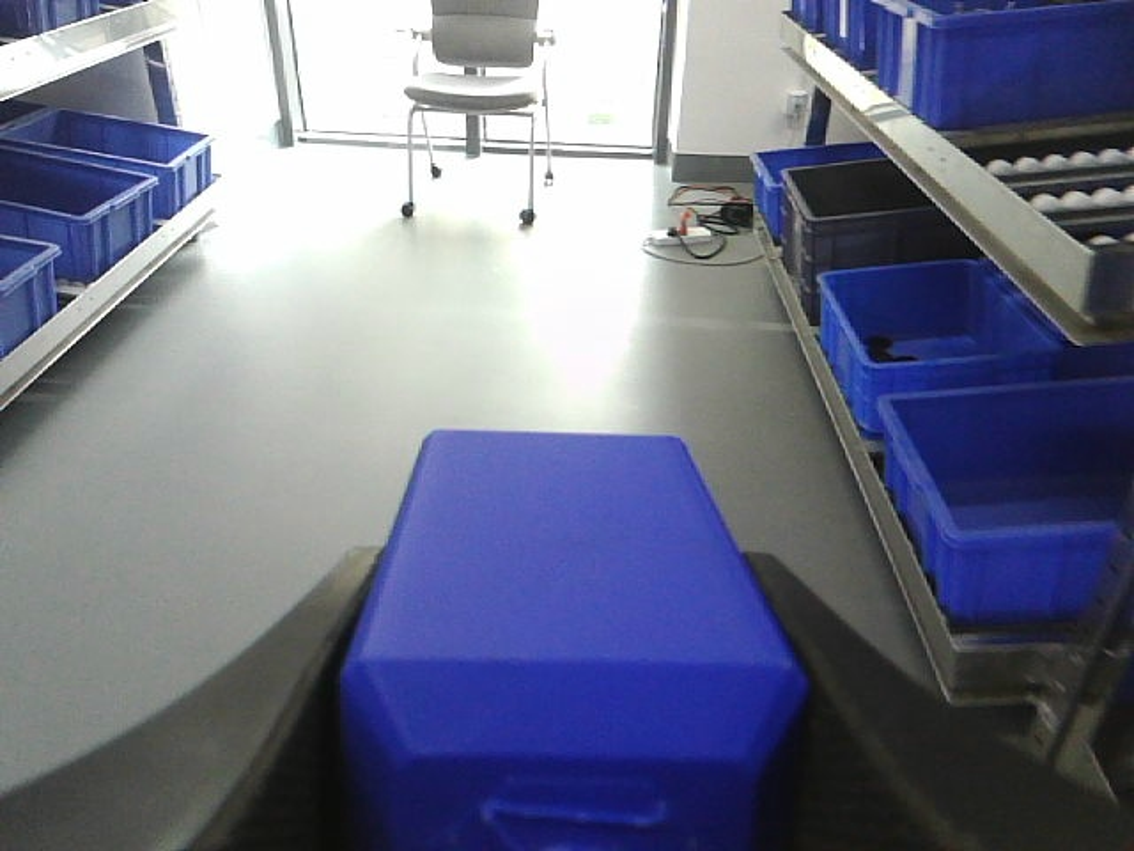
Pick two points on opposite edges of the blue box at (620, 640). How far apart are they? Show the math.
Physical size: about 4.5 cm
Endpoints: (353, 639), (786, 642)
Apparent size = sqrt((786 - 353)^2 + (642 - 639)^2) = 433 px
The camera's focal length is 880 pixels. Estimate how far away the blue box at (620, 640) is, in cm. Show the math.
Depth = focal length * physical size / apparent size = 880 * 4.5 / 433 = 9.1 cm
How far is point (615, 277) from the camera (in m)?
2.704
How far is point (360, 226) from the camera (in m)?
3.057
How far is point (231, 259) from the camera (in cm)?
278.2
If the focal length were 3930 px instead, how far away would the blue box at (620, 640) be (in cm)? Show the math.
Depth = focal length * physical size / apparent size = 3930 * 4.5 / 433 = 40.8 cm
